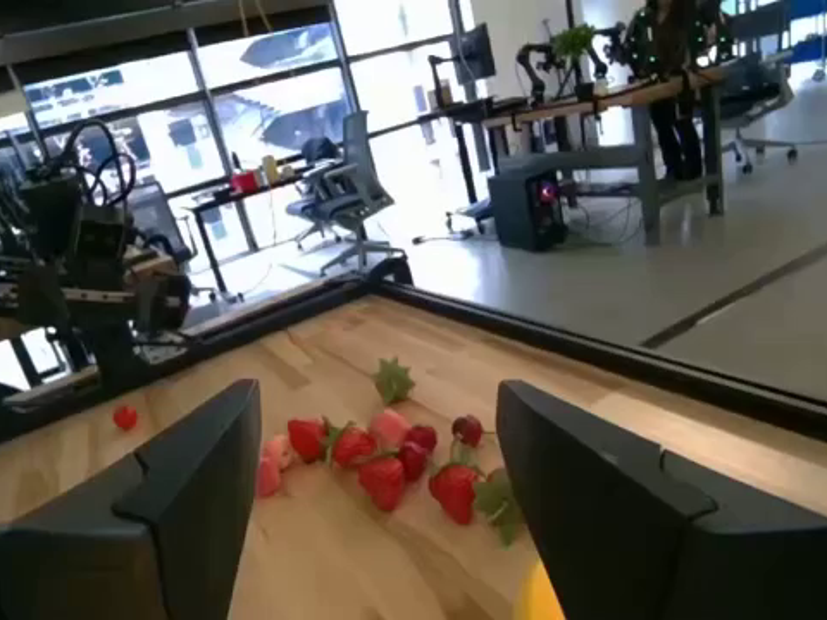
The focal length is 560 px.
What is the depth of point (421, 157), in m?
5.29
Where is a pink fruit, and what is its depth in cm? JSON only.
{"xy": [390, 427], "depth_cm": 43.4}
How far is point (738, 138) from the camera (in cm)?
445.2
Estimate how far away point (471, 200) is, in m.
5.08
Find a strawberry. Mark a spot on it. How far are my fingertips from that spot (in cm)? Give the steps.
Where the fingertips would meet: pixel (394, 402), depth ≈ 10.9 cm
Strawberry: pixel (383, 471), depth ≈ 37.5 cm
Forward = object depth - fingertip depth = 37.5 - 10.9 = 26.6 cm
Right of the fingertips ≈ 1.8 cm
Down from the fingertips ≈ 9.1 cm
Straight-line distance = √(forward² + right² + down²) = √(26.6² + 1.8² + 9.1²) = 28.2 cm
